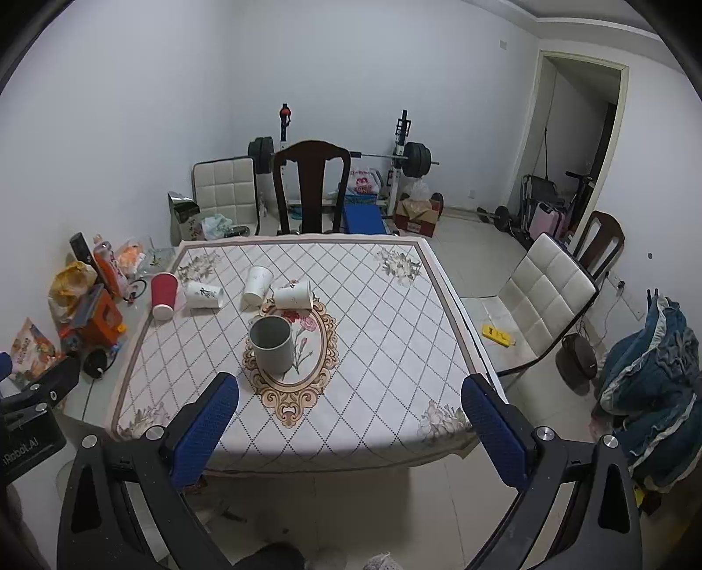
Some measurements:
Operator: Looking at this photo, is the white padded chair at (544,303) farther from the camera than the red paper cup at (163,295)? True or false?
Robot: True
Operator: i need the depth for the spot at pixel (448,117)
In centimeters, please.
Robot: 206.6 centimeters
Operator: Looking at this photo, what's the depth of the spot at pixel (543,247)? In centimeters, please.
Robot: 96.0 centimeters
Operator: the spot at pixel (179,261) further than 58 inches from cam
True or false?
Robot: False
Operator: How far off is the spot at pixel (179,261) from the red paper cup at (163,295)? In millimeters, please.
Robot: 243 millimeters
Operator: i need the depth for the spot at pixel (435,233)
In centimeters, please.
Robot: 253.5 centimeters
